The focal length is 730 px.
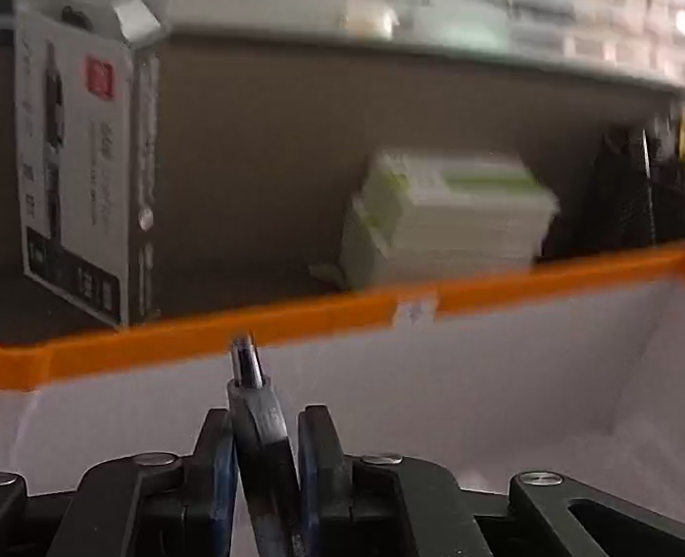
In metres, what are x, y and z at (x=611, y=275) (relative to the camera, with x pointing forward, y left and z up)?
(0.270, -0.104, 0.001)

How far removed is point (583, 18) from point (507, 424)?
0.242m

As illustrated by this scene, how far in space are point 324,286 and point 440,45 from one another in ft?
0.487

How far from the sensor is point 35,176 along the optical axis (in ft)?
1.057

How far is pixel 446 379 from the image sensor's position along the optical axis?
0.844 feet

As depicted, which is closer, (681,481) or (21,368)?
(21,368)

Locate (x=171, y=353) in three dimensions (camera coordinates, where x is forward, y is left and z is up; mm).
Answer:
(197, 47, -21)

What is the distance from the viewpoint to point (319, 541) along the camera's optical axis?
0.098 m

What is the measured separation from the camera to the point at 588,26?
39.5 centimetres

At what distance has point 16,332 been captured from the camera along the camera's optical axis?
0.328 metres

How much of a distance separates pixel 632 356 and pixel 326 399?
0.156 meters

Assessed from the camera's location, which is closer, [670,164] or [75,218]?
[75,218]

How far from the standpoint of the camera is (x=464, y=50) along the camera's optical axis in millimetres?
380

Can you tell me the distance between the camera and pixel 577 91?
0.408 meters

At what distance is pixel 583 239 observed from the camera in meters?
0.418

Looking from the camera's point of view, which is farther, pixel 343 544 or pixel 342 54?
pixel 342 54

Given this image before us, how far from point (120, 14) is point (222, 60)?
0.299 feet

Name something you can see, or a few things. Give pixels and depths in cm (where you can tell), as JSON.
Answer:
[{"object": "box", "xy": [467, 295], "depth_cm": 23.8}, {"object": "dark pen", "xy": [247, 364]}, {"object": "tall black-and-white carton", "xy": [85, 163], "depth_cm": 29.9}]
